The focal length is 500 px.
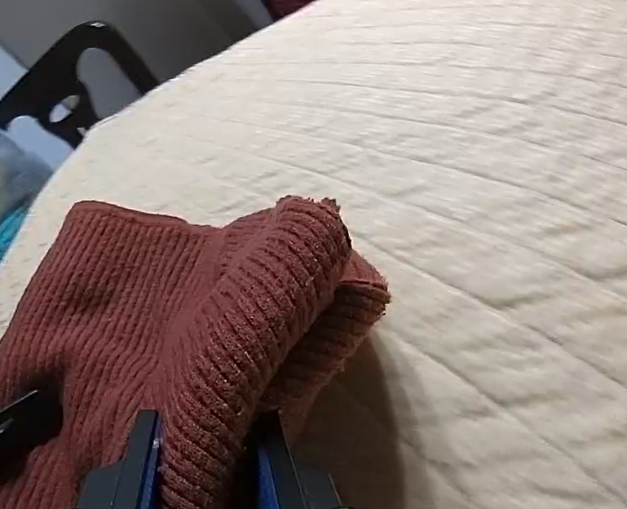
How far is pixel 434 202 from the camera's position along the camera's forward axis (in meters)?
0.23

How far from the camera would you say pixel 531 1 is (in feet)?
0.98

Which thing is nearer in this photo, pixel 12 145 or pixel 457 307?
pixel 457 307

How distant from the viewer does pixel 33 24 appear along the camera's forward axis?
3.503ft

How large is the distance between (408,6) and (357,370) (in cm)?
34.7

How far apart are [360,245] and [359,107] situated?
13.1cm

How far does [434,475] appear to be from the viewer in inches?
5.69

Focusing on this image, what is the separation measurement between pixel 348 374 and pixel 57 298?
4.94 inches

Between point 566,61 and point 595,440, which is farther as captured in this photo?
point 566,61

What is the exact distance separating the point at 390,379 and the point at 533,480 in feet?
0.22

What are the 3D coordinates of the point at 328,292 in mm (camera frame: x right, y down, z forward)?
(4, 9, 119)

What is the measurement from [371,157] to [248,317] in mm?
195

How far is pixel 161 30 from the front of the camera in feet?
3.54

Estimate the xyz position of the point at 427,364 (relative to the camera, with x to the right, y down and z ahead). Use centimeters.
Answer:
(4.2, 3.8, 17.5)

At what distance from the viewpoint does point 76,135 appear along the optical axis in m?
0.90

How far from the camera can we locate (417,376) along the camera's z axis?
174 millimetres

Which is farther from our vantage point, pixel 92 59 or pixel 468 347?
pixel 92 59

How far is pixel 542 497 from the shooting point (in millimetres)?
122

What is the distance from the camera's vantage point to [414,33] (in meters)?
0.36

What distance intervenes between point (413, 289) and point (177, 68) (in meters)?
1.11

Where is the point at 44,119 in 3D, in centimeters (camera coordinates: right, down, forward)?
(-52.5, -28.6, 87.4)

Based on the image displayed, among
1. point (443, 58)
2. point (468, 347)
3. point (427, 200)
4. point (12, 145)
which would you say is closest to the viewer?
point (468, 347)

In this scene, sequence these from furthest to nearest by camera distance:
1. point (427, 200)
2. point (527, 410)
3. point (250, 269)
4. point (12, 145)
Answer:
point (12, 145)
point (427, 200)
point (527, 410)
point (250, 269)
